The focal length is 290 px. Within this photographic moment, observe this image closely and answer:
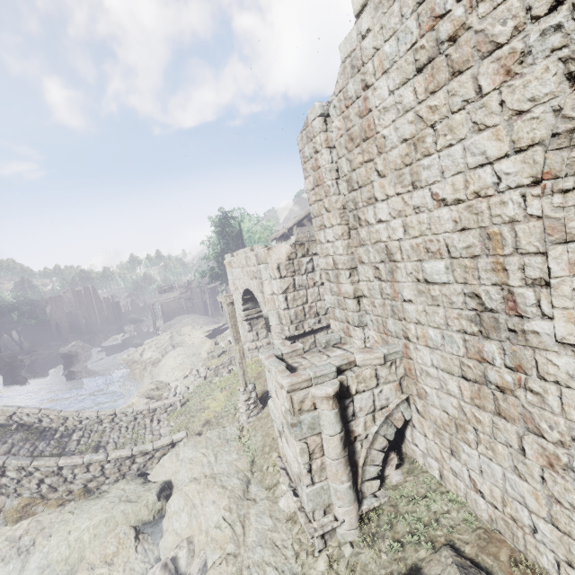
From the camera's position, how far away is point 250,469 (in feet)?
29.3

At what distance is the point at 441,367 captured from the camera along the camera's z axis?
5293mm

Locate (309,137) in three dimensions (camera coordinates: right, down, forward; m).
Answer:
(0.55, -3.72, 7.14)

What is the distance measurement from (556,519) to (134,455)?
11.8 metres

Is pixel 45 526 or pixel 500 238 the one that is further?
pixel 45 526

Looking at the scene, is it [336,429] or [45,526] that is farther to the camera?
[45,526]

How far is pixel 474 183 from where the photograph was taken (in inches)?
159

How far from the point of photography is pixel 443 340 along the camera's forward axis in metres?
5.12

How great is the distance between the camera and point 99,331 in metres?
78.9

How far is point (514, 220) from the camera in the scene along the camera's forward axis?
3.70 metres

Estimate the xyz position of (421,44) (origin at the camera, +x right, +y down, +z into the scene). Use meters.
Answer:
(2.01, -3.63, 4.29)

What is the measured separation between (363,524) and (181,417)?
1036cm

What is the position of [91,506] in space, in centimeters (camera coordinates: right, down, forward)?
(-619, 690, 906)

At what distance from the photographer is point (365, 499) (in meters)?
6.04

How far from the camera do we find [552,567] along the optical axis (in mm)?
4031

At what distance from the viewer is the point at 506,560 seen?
176 inches

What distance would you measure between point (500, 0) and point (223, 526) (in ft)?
35.1

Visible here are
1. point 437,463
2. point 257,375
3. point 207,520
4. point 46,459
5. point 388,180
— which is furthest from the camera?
point 257,375

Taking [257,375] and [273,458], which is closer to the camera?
[273,458]

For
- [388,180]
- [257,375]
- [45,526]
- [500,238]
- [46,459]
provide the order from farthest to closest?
[257,375] > [46,459] > [45,526] > [388,180] > [500,238]

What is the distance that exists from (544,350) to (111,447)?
1442cm

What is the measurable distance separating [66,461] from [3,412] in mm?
4879

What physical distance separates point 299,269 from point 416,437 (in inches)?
273
